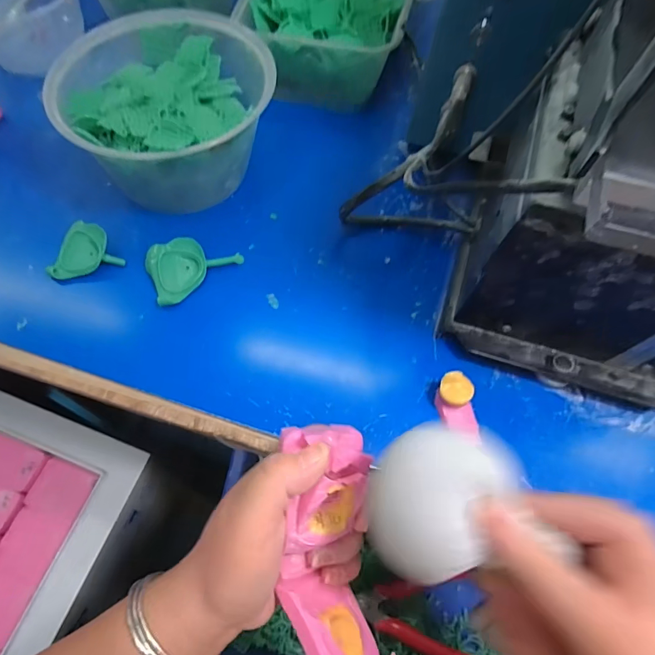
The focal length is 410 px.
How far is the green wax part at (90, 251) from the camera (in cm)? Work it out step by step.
Endpoints: (48, 266), (124, 266)
Real size ≈ 6.0 cm
Apparent size = 124 − 48 = 76 px
Distance from the camera = focal length × real size ÷ apparent size = 410 × 6.0 ÷ 76 = 32.4 cm
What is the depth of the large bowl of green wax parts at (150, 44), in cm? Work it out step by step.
Endpoints: (41, 94), (273, 94)
Real size ≈ 19.1 cm
Apparent size = 273 − 41 = 232 px
Distance from the camera = focal length × real size ÷ apparent size = 410 × 19.1 ÷ 232 = 33.8 cm
